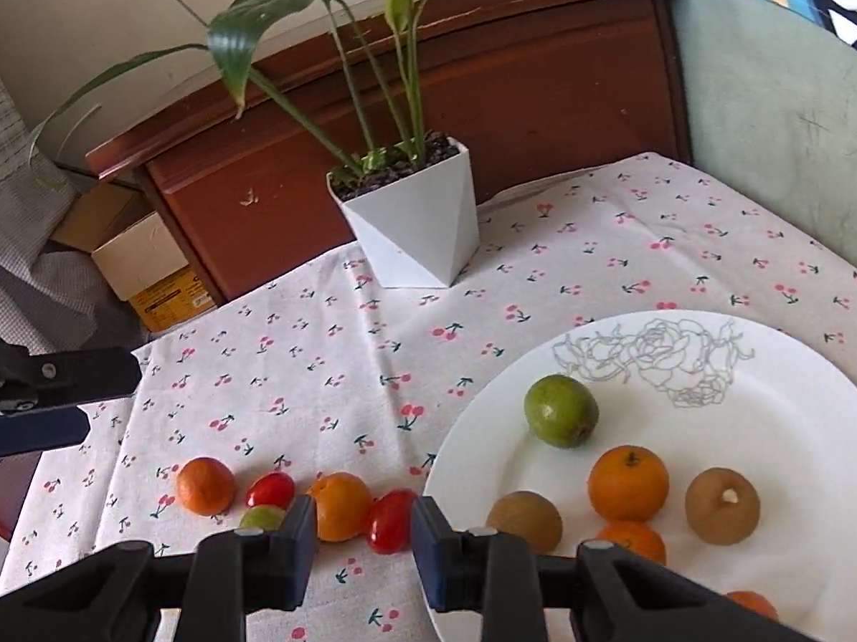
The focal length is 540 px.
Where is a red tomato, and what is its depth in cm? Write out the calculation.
Position in the image: (391, 510)
Endpoints: (384, 554), (396, 489)
Apparent size = √((396 − 384)² + (554 − 489)²) = 66 px
Actual size ≈ 2.8 cm
Depth = focal length × actual size ÷ apparent size = 540 × 2.8 ÷ 66 = 22.9 cm
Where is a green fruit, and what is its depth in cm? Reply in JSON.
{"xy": [563, 413], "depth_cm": 20.7}
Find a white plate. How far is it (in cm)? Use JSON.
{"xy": [698, 387], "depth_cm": 21.0}
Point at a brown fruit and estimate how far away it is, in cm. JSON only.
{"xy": [722, 504], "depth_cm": 14.7}
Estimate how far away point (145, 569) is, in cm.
8.1
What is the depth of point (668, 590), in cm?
6.9
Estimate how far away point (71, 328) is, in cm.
55.0
